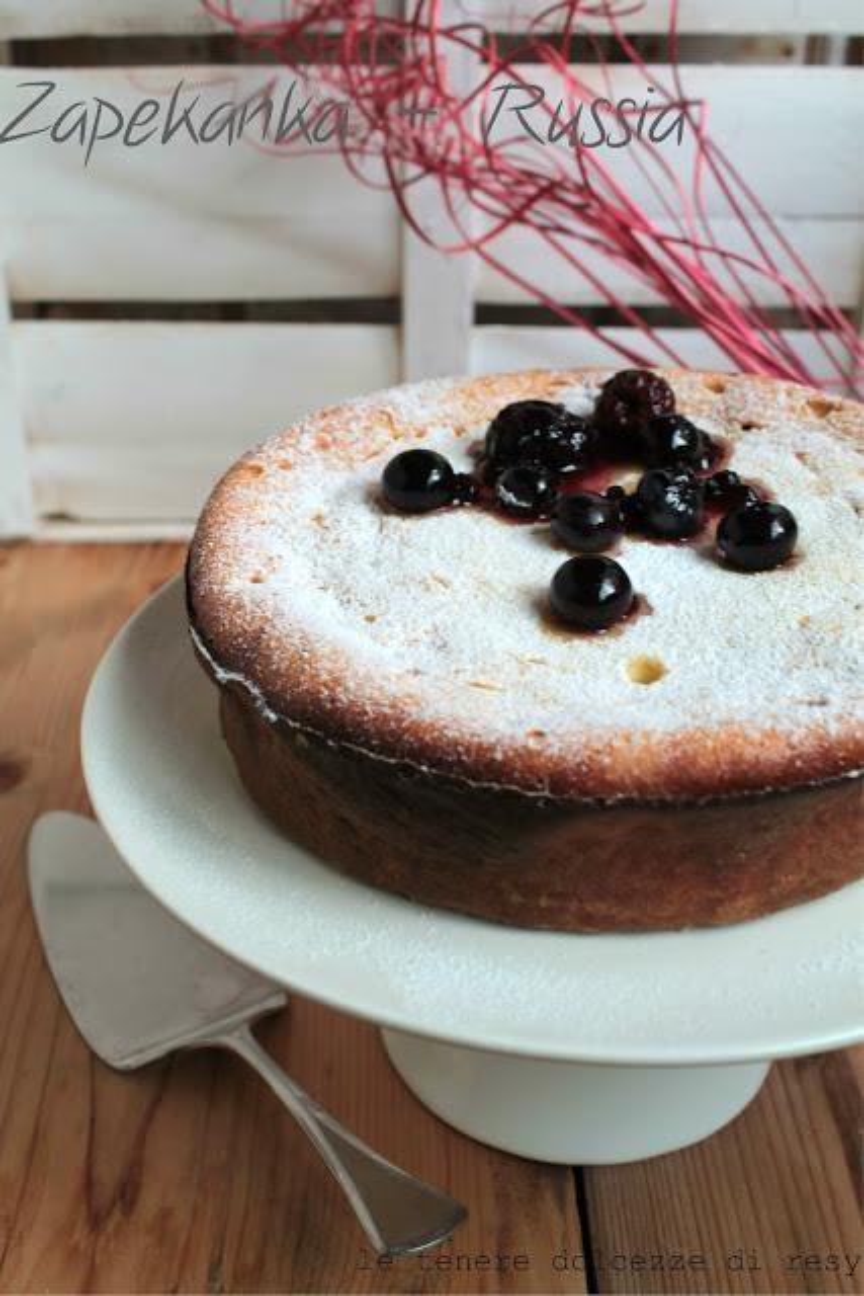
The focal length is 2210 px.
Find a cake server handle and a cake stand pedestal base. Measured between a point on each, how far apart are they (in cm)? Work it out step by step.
Cake server handle: pixel (357, 1165), depth ≈ 56.2 cm
Cake stand pedestal base: pixel (573, 1100), depth ≈ 58.0 cm
Gap in the image plane ≈ 5.8 cm
Depth gap = 58.0 − 56.2 = 1.8 cm
Distance = √(gap in the image plane² + depth gap²) = √(5.8² + 1.8²) = 6.1 cm
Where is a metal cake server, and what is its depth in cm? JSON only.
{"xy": [191, 1009], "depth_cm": 60.6}
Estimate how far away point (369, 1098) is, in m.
0.601
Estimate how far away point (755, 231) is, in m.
0.826
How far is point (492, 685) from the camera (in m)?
0.544
